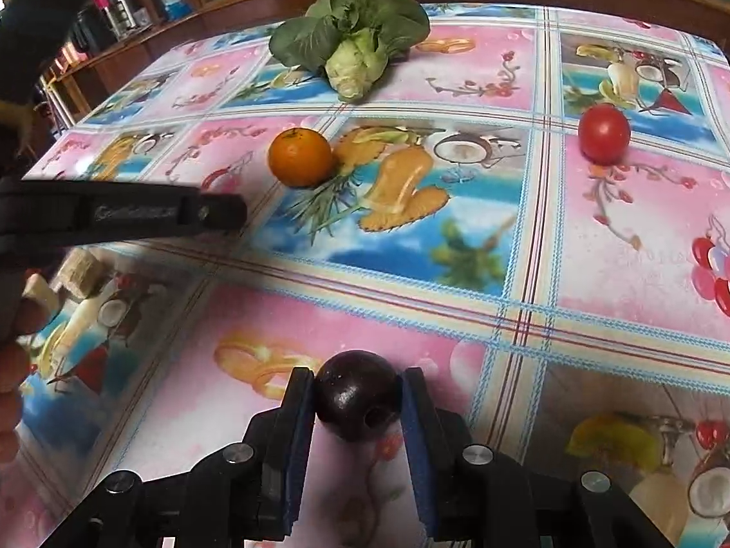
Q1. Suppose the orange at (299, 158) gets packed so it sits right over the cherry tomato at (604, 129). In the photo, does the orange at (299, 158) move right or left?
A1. right

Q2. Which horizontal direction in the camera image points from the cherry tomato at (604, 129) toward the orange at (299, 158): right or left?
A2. left

